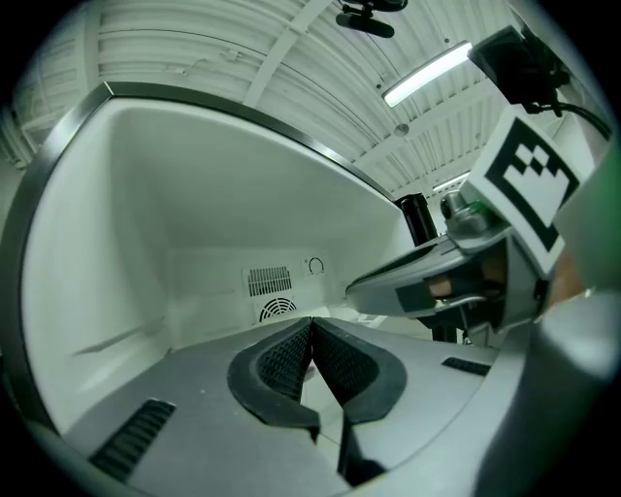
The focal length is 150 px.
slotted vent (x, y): [270, 281]
